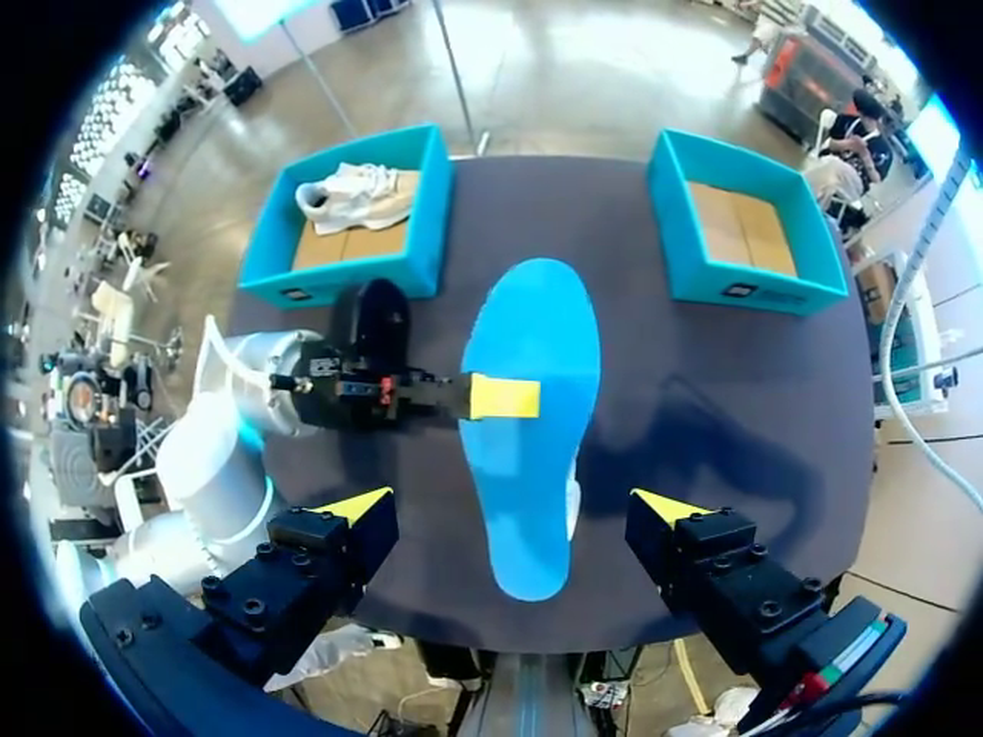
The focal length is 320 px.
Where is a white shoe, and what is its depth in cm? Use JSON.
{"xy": [366, 195], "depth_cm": 47.9}
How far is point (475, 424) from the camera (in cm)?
20.3
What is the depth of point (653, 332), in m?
0.499
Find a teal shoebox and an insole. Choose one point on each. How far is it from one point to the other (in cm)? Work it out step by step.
Teal shoebox: pixel (418, 149), depth ≈ 47.8 cm
Insole: pixel (533, 330), depth ≈ 20.4 cm
Gap across the image ≈ 44.1 cm
Depth gap = 47.8 - 20.4 = 27.4 cm
Straight-line distance = sqrt(gap across the image^2 + depth gap^2) = sqrt(44.1^2 + 27.4^2) = 51.9 cm
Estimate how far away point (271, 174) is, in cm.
167.4
